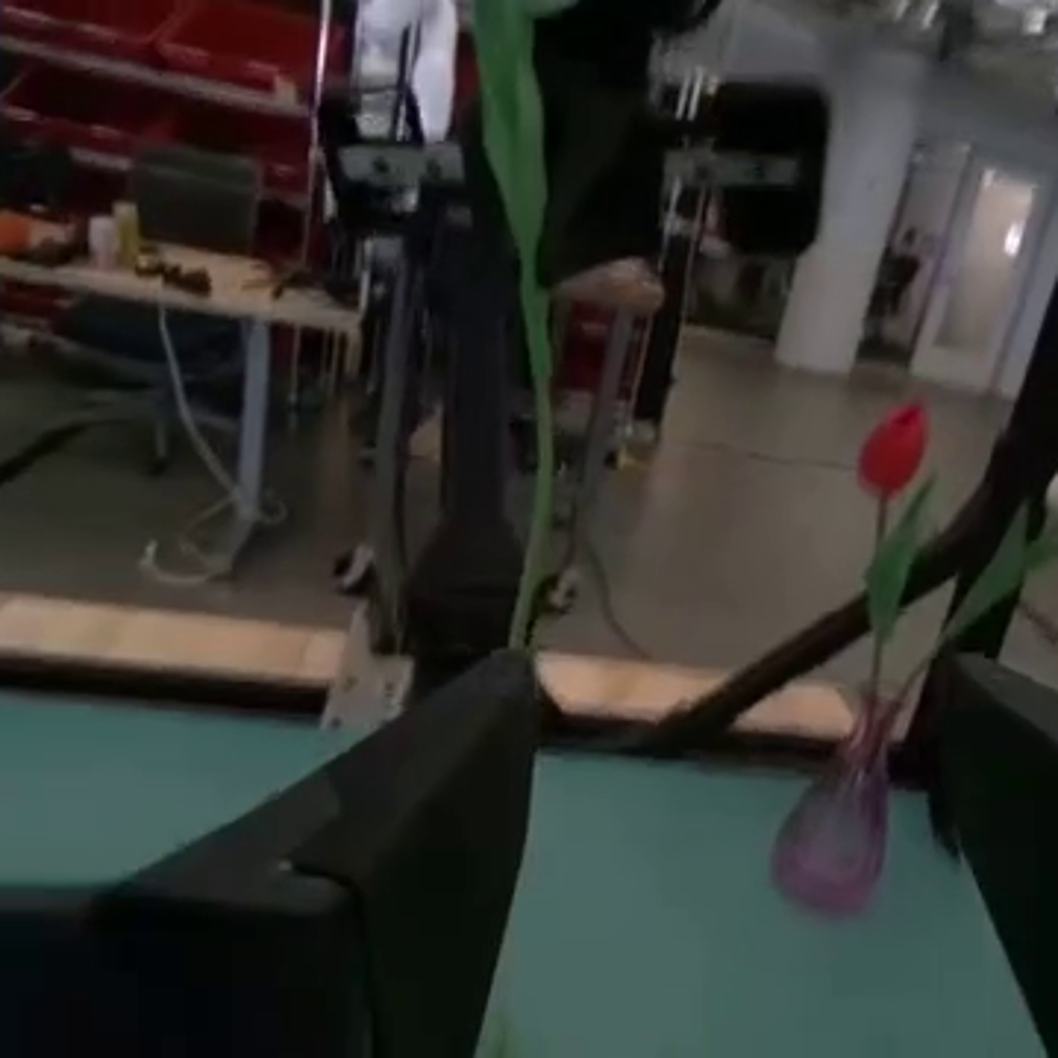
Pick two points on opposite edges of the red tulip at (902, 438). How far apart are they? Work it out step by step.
True size ≈ 4.8 cm
Opposite edges: (868, 490), (922, 409)
Apparent size = √((922 - 868)² + (490 - 409)²) = 97 px
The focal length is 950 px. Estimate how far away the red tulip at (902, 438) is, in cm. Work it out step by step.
Distance = focal length · true size / apparent size = 950 · 4.8 / 97 = 47.0 cm
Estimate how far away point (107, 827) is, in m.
0.535
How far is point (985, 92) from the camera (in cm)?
516.2
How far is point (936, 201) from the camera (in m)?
5.285
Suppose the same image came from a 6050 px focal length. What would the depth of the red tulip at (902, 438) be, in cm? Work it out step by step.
Distance = focal length · true size / apparent size = 6050 · 4.8 / 97 = 299.4 cm
